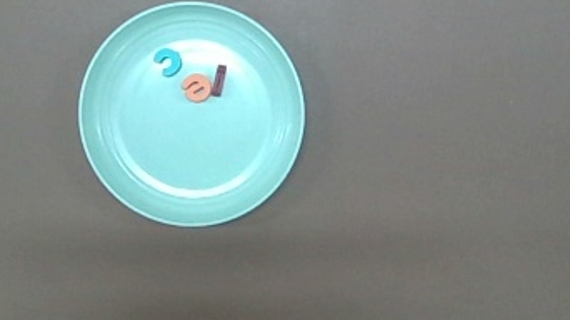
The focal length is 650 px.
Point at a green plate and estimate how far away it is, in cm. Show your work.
Pixel: (192, 164)
Edge pixels: (79, 114), (304, 114)
Span in pixels = 304 − 79 = 225 px
Actual span ≈ 19.8 cm
Distance = focal length × actual span ÷ span in pixels = 650 × 19.8 ÷ 225 = 57.2 cm
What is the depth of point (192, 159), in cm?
58.6
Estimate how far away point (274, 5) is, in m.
0.586
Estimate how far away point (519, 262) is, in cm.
60.6
